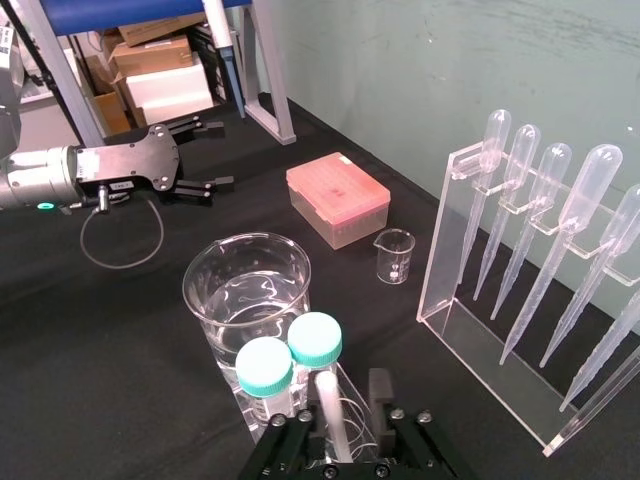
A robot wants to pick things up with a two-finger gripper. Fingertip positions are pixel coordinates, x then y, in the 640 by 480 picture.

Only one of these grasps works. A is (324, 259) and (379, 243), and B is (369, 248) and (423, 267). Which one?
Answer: B

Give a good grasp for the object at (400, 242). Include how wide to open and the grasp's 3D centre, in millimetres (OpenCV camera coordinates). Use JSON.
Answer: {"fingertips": [[364, 257], [421, 263]], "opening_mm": 63, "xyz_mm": [76, 16, 437]}

